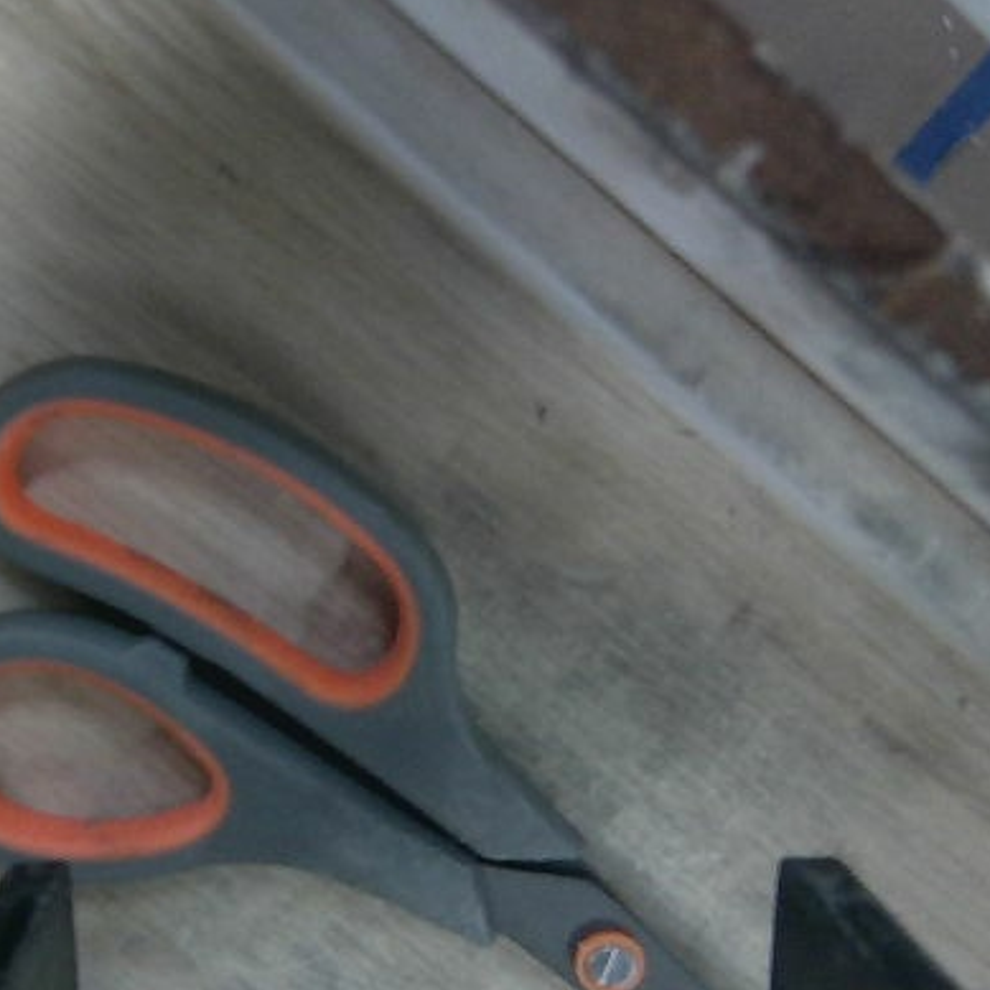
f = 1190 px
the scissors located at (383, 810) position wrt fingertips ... left: 5 millimetres / up: 3 millimetres / forward: 14 millimetres
